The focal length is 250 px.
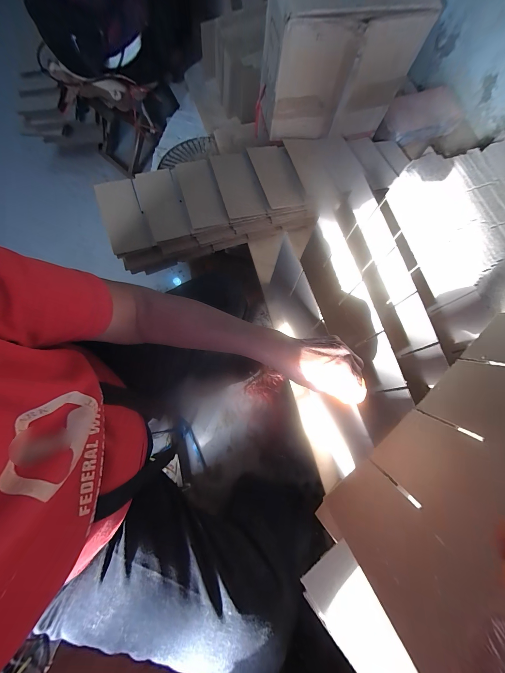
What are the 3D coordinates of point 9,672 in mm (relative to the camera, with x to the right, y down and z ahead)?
(-585, 808, 600)

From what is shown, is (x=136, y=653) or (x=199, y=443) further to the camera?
(x=199, y=443)

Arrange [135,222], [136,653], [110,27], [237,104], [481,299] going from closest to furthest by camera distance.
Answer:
[136,653], [481,299], [135,222], [110,27], [237,104]

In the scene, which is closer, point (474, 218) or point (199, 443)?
point (474, 218)

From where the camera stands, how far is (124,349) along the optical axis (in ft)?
2.110

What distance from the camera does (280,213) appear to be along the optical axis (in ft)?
1.831

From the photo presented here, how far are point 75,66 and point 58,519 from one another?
1.112 metres

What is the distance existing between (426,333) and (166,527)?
18.80 inches

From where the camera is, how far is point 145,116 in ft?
2.931

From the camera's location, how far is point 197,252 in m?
0.565

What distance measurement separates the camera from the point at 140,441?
0.354 meters

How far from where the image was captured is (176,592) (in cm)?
30.6

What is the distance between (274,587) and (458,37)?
1.346 metres

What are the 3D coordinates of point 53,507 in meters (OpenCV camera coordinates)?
(-0.174, 0.150, 0.219)

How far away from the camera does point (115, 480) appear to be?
302 millimetres

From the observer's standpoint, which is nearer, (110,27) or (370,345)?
(370,345)

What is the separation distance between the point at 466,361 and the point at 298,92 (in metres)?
0.590

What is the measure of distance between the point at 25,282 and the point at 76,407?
0.419 feet

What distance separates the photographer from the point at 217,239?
55.1 centimetres

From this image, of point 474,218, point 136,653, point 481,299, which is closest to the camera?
point 136,653

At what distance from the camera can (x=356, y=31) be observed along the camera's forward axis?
0.419 meters

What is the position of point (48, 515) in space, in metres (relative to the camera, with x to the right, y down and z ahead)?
(-0.174, 0.152, 0.212)

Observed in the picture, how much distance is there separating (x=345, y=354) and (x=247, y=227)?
1.309 feet
